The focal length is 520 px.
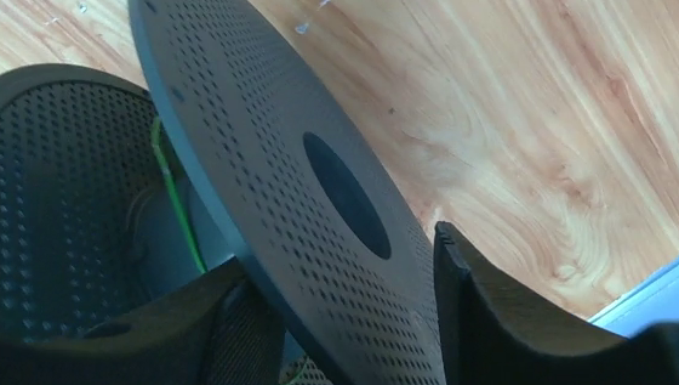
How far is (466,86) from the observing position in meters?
0.28

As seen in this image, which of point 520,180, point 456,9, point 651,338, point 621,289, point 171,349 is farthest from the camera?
point 621,289

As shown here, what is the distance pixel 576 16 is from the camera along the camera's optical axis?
0.26 meters

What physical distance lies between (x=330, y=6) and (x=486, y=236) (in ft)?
0.57

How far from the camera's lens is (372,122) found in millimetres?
287

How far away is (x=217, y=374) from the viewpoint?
3.11 inches

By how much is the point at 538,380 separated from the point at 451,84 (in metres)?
0.25

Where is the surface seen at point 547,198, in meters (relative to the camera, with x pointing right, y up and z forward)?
(0.132, -0.004, 0.319)

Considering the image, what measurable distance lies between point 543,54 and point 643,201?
0.426 ft

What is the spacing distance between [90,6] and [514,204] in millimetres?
255

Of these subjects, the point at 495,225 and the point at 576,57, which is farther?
the point at 495,225

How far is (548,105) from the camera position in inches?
11.35

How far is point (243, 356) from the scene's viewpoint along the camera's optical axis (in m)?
0.09

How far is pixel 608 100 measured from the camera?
0.29 m

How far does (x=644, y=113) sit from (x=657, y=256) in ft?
0.38

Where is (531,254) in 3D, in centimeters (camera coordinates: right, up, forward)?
(12.9, -4.1, 34.0)

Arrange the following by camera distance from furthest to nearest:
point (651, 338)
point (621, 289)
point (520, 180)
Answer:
point (621, 289), point (520, 180), point (651, 338)

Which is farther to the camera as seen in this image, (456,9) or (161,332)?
(456,9)

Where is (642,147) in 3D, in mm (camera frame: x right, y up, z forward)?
(188, 28, 305)

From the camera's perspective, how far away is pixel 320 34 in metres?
0.26

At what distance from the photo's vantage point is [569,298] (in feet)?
1.18

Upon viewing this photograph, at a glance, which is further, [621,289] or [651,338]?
[621,289]

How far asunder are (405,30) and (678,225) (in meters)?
0.24
